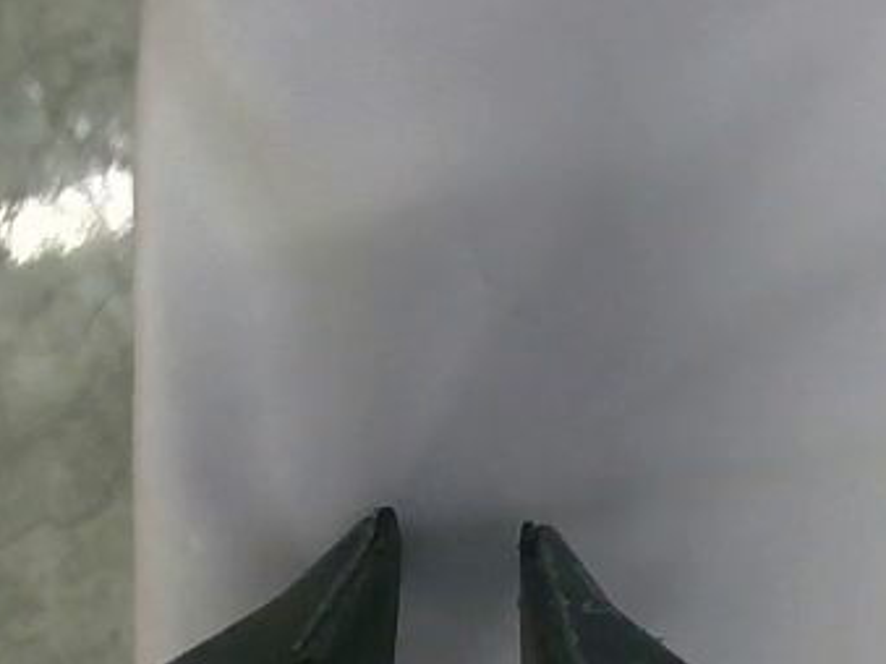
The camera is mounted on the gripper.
Measured against the claw, the white fabric at (793, 194) lies right.
Depth-wise, along the approach, the white fabric at (793, 194) lies in front of the fingers by 35 mm.
